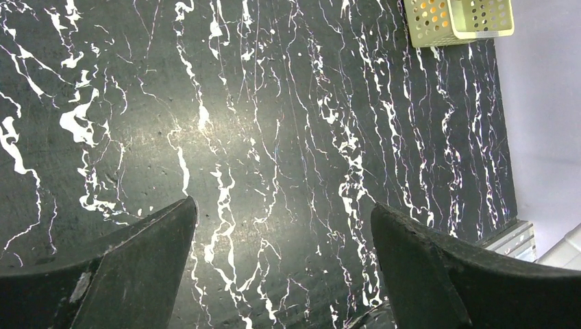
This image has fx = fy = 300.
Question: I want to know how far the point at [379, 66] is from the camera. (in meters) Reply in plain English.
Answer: The estimated depth of the point at [379, 66] from the camera is 0.498 m.

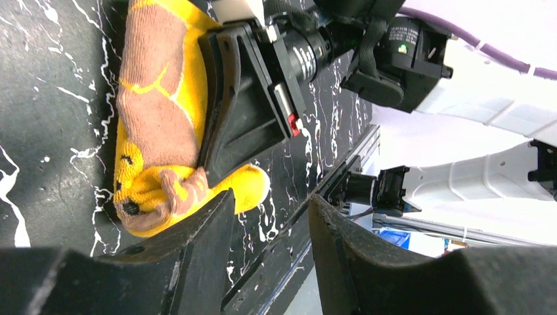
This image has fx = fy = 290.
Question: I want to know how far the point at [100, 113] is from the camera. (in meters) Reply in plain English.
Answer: The estimated depth of the point at [100, 113] from the camera is 0.184 m.

